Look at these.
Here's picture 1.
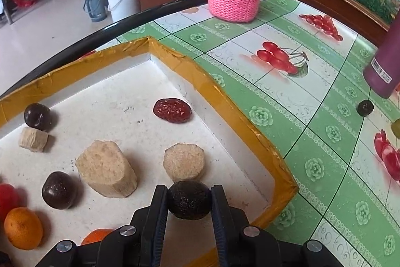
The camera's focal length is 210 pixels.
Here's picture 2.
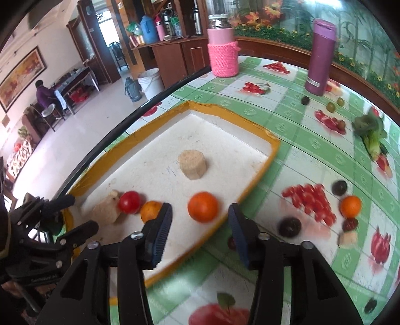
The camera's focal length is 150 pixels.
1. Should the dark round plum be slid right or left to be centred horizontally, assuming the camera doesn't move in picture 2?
left
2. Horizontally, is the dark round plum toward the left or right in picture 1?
left
